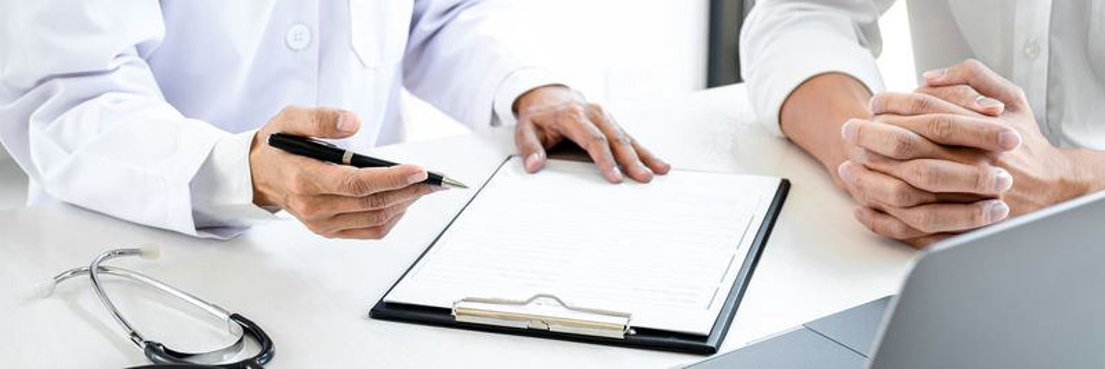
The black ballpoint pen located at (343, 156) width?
0.010m
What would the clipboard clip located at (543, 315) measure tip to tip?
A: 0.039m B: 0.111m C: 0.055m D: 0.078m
B
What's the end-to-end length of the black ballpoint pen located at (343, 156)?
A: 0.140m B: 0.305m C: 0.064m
A
